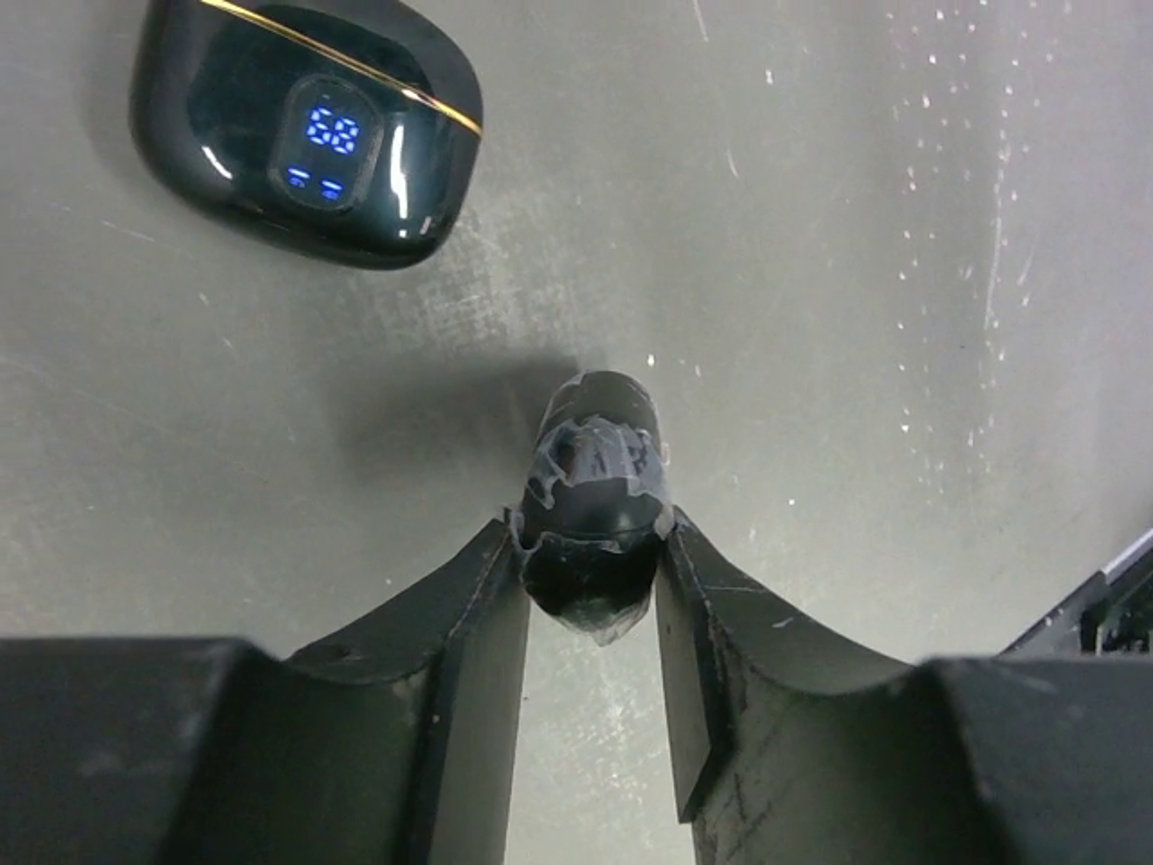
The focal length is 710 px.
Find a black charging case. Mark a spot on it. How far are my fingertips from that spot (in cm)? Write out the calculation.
Where the fingertips would meet: at (590, 524), depth ≈ 14.9 cm
Black charging case: at (317, 121), depth ≈ 10.8 cm
Ahead = object depth − fingertip depth = 10.8 − 14.9 = -4.1 cm
Right of the fingertips ≈ -4.2 cm
Down from the fingertips ≈ -6.7 cm
Total distance = √(ahead² + right² + down²) = √((-4.1)² + (-4.2)² + (-6.7)²) = 8.9 cm
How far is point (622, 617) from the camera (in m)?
0.12
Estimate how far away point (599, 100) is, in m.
0.16
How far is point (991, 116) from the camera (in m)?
0.23
